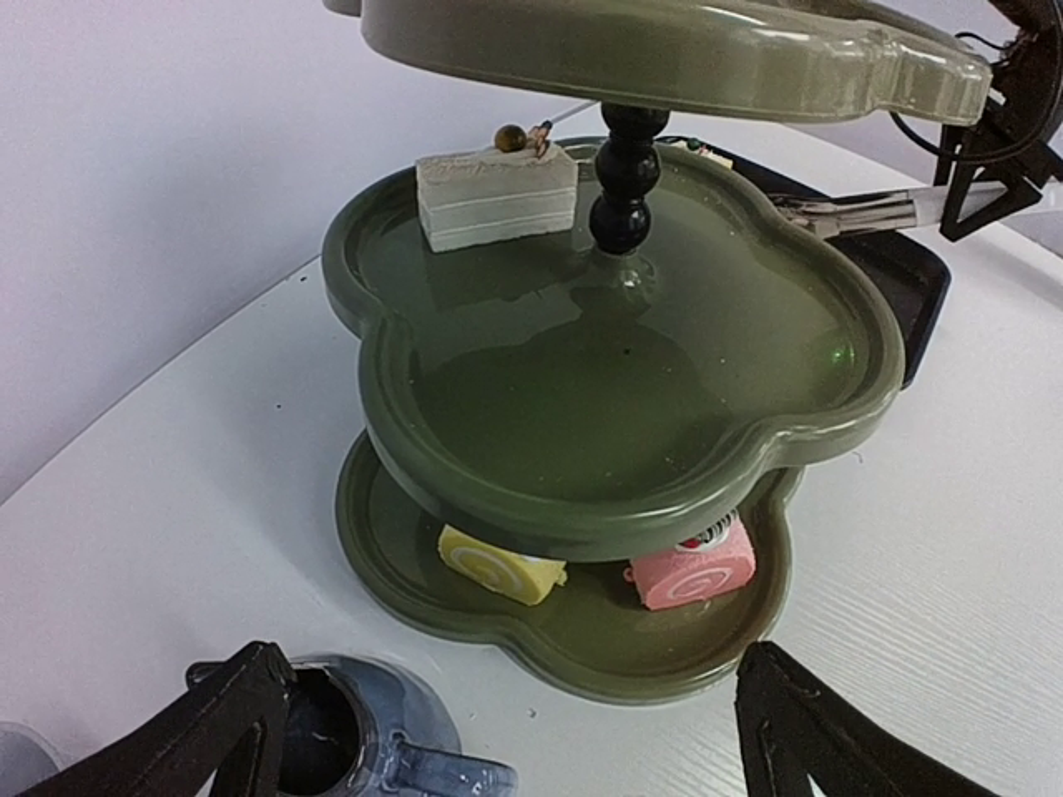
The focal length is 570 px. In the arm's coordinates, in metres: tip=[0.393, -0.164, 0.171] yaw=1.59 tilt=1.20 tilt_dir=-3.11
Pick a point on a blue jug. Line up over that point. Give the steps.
Blue jug: pixel (357, 748)
Where the gripper would land: (531, 766)
Error right in the picture ≈ -0.058 m
Error up in the picture ≈ -0.004 m
Picture right, in the arm's axes = (cos(yaw), sin(yaw)) = (cos(1.59), sin(1.59)) = (-0.019, 1.000)
Picture up, in the arm's axes = (-sin(yaw), cos(yaw)) = (-1.000, -0.019)
Move = error right × picture right + error up × picture up = -0.058 × (-0.019, 1.000) + (-0.004) × (-1.000, -0.019) = (0.005, -0.058) m
Target = tip + move = (0.393, -0.164) + (0.005, -0.058) = (0.398, -0.222) m
Length of the move = √(0.005² + (-0.058)²) = 0.058 m
Already lined up (within 0.02 m)? 0.058 ≥ 0.02, so no
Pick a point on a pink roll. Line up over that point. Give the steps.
Pink roll: pixel (690, 565)
Where the gripper would land: (531, 766)
Error right in the picture ≈ 0.071 m
Error up in the picture ≈ 0.079 m
Picture right, in the arm's axes = (cos(yaw), sin(yaw)) = (cos(1.59), sin(1.59)) = (-0.019, 1.000)
Picture up, in the arm's axes = (-sin(yaw), cos(yaw)) = (-1.000, -0.019)
Move = error right × picture right + error up × picture up = 0.071 × (-0.019, 1.000) + 0.079 × (-1.000, -0.019) = (-0.080, 0.069) m
Target = tip + move = (0.393, -0.164) + (-0.080, 0.069) = (0.313, -0.095) m
Length of the move = √((-0.080)² + 0.069²) = 0.106 m
Already lined up (within 0.02 m)? 0.106 ≥ 0.02, so no
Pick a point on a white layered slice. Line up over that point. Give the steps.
White layered slice: pixel (495, 186)
Where the gripper would land: (531, 766)
Error right in the picture ≈ -0.009 m
Error up in the picture ≈ 0.197 m
Picture right, in the arm's axes = (cos(yaw), sin(yaw)) = (cos(1.59), sin(1.59)) = (-0.019, 1.000)
Picture up, in the arm's axes = (-sin(yaw), cos(yaw)) = (-1.000, -0.019)
Move = error right × picture right + error up × picture up = -0.009 × (-0.019, 1.000) + 0.197 × (-1.000, -0.019) = (-0.197, -0.013) m
Target = tip + move = (0.393, -0.164) + (-0.197, -0.013) = (0.196, -0.177) m
Length of the move = √((-0.197)² + (-0.013)²) = 0.197 m
Already lined up (within 0.02 m)? 0.197 ≥ 0.02, so no
